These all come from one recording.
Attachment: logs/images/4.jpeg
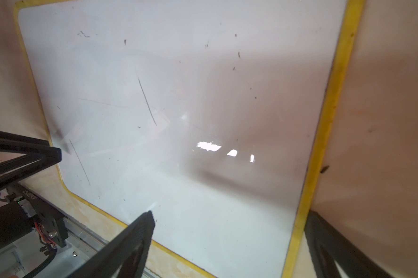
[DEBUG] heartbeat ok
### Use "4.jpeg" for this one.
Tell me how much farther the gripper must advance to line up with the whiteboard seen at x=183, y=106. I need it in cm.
4.5 cm

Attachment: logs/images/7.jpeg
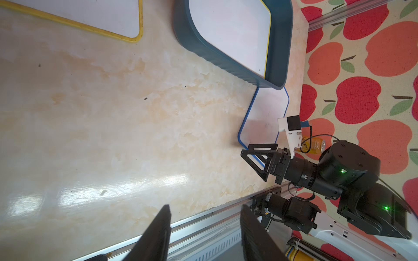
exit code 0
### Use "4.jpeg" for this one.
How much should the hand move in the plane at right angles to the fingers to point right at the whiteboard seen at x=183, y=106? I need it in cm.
left: 3.1 cm, up: 5.4 cm

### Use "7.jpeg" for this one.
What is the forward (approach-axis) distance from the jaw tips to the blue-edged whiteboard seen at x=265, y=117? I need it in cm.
38.7 cm

